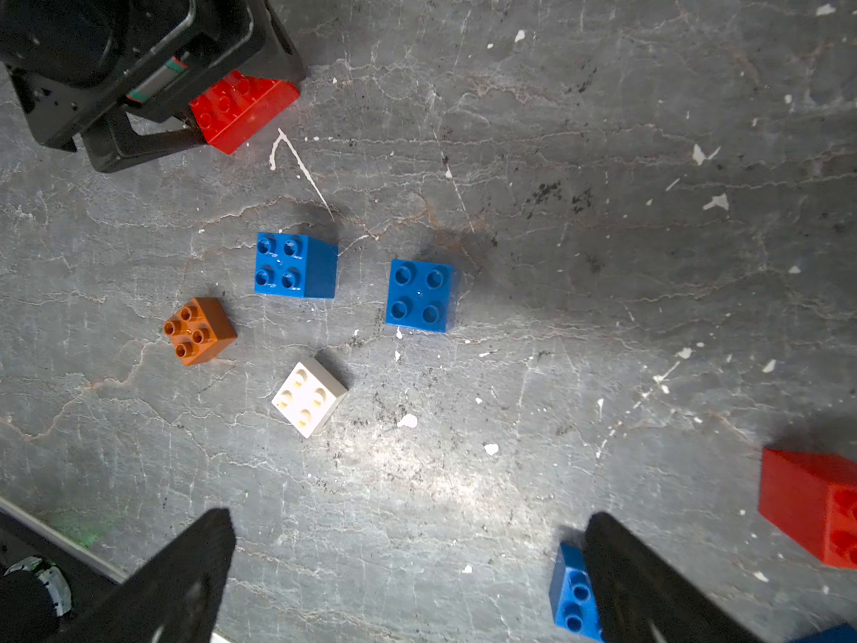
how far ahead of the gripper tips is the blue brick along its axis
124 mm

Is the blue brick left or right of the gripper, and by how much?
left 65 mm

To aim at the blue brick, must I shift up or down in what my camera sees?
up

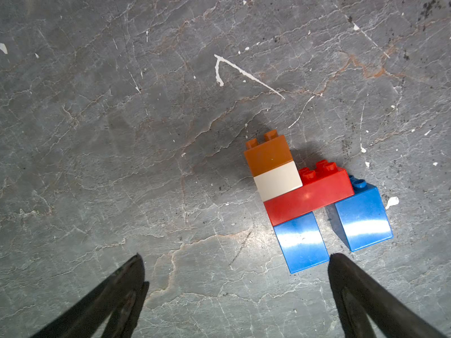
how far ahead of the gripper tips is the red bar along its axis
50 mm

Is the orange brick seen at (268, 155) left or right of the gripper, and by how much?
right 21 mm

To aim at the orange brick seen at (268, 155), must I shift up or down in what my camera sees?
up

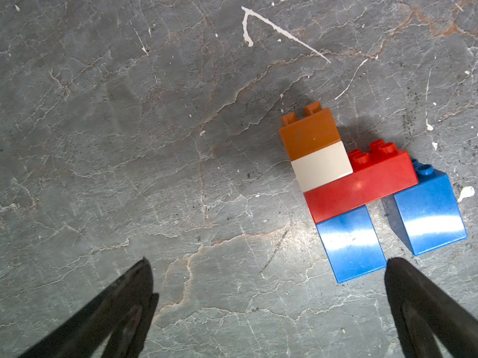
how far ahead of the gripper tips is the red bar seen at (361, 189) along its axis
49 mm

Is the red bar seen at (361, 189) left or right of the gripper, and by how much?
right 51 mm

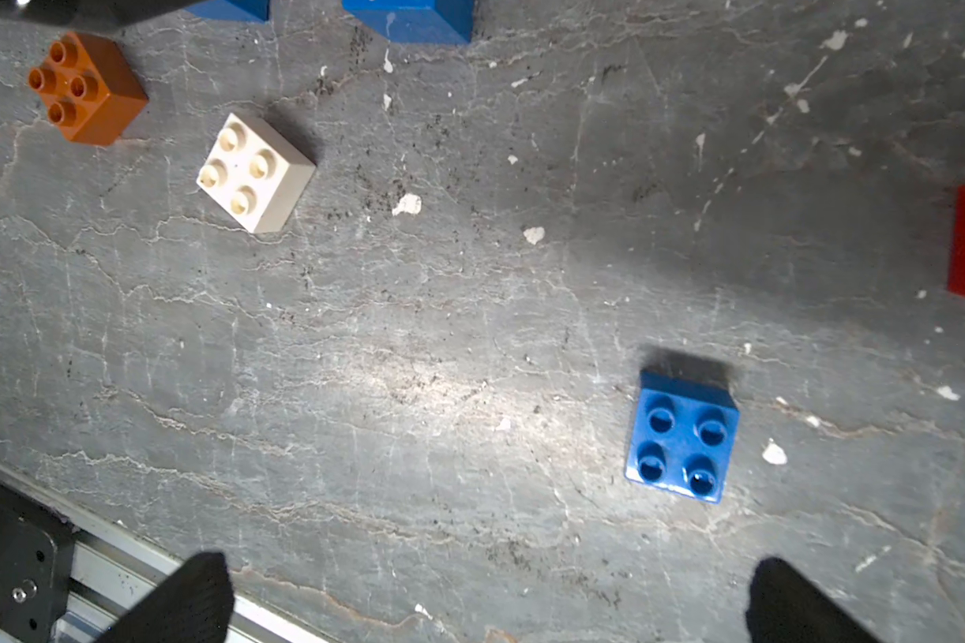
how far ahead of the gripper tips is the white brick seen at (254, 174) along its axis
135 mm

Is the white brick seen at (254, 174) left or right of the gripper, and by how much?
left 94 mm

